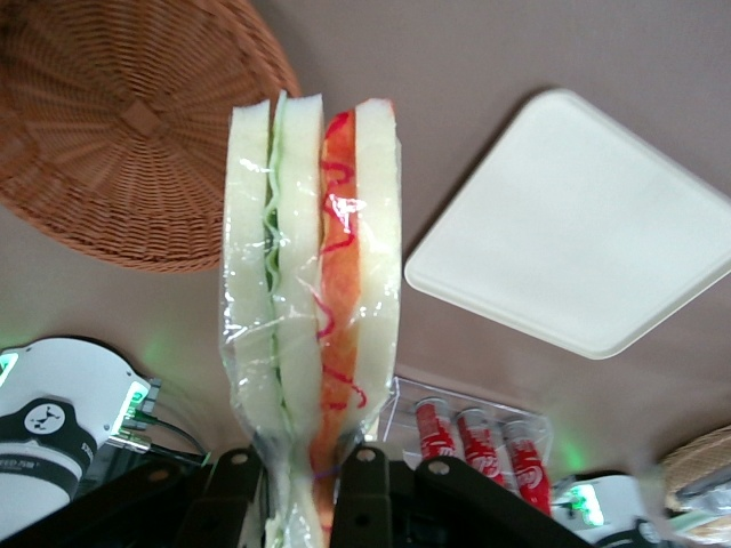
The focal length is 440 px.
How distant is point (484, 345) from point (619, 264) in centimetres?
20.6

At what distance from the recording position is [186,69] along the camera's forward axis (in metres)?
0.360

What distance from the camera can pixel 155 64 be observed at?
35.8 centimetres

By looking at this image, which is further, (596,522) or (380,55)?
(596,522)

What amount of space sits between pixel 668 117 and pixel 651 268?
0.204 metres

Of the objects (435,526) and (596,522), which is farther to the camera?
(596,522)

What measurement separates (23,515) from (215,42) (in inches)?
19.74

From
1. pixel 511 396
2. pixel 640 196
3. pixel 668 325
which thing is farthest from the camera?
pixel 511 396

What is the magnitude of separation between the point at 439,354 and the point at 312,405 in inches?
21.33

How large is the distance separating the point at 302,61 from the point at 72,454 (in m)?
0.519

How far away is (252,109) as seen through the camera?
135mm

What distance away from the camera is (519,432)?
29.51 inches

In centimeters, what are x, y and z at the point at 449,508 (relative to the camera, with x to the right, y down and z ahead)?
(1.8, 5.2, 10.0)

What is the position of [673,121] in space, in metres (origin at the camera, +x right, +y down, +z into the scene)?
(0.300, -0.156, 0.433)

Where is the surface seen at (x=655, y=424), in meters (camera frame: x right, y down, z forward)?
(0.531, 0.268, 0.817)

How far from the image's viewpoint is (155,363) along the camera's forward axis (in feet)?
2.075

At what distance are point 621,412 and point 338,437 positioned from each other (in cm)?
82.7

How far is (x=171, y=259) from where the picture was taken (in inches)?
17.78

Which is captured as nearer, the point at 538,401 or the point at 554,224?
the point at 554,224

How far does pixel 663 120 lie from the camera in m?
0.432

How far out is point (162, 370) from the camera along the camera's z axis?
643mm

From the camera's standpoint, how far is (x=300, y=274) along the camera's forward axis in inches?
5.00

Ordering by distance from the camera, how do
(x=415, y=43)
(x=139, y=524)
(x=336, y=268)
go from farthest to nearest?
(x=415, y=43) → (x=336, y=268) → (x=139, y=524)
